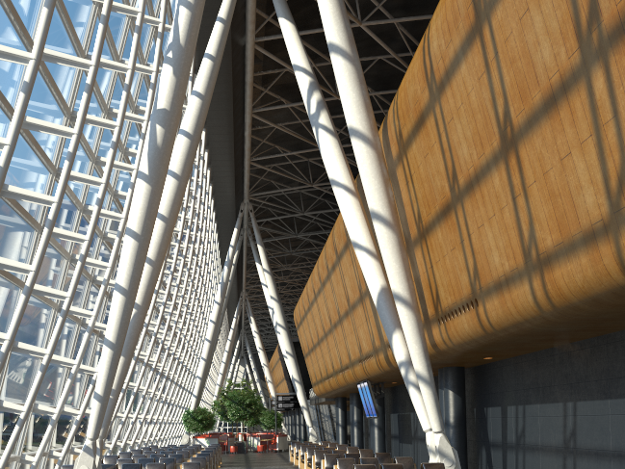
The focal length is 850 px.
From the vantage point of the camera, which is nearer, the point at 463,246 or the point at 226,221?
the point at 463,246

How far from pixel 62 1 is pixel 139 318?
7277 mm

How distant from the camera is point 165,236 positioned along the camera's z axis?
65.7ft

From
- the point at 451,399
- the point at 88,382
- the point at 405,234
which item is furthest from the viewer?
the point at 88,382

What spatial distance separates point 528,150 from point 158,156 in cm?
835

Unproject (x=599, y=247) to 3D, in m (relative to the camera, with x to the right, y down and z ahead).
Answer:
(3.20, 0.16, 9.72)

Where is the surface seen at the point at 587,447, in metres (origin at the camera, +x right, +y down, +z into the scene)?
(4.71, 3.61, 14.30)

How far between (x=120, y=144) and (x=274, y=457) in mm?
23624

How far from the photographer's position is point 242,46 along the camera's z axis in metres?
30.5

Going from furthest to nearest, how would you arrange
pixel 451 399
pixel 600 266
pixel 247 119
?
1. pixel 247 119
2. pixel 451 399
3. pixel 600 266

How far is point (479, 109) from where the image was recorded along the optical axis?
1246 cm

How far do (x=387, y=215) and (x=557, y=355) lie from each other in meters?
4.35

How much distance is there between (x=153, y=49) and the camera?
76.7 ft

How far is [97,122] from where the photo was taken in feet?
53.7

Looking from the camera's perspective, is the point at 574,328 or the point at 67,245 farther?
the point at 67,245

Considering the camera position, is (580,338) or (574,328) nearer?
(574,328)

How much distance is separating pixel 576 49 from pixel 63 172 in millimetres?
7728

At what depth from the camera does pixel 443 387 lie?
854 inches

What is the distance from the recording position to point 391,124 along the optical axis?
17.3 metres

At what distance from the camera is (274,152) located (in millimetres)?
49340

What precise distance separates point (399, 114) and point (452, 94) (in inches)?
126

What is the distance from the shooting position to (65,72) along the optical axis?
51.6 ft

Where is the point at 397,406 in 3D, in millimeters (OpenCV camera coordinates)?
(3212, 6448, 31563)
